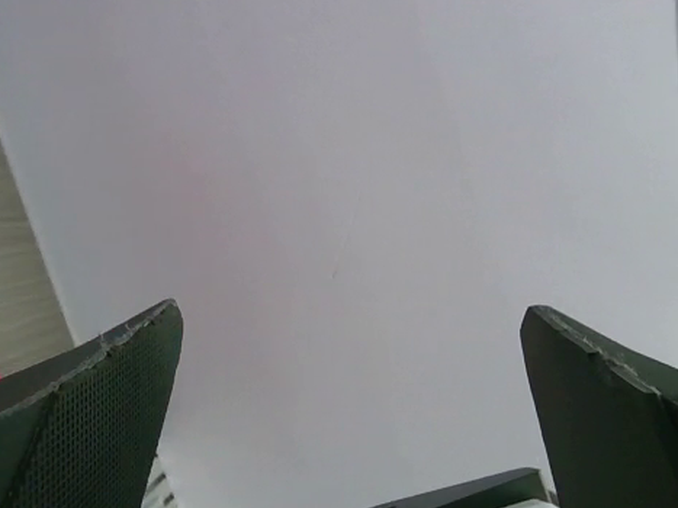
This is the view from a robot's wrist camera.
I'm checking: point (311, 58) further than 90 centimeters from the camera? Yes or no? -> no
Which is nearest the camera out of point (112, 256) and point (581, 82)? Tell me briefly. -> Of point (112, 256) and point (581, 82), the one in front from the camera's view is point (581, 82).
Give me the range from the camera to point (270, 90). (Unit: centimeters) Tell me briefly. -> From where the picture was taken, point (270, 90) is about 67.9 centimeters away.
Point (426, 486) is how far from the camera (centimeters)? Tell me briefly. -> In camera coordinates, point (426, 486) has a depth of 68.1 centimeters.
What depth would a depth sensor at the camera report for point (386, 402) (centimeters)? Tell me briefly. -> Relative to the camera, point (386, 402) sits at a depth of 68.2 centimeters.
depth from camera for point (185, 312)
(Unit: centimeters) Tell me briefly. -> Point (185, 312) appears at a camera distance of 72.1 centimeters.
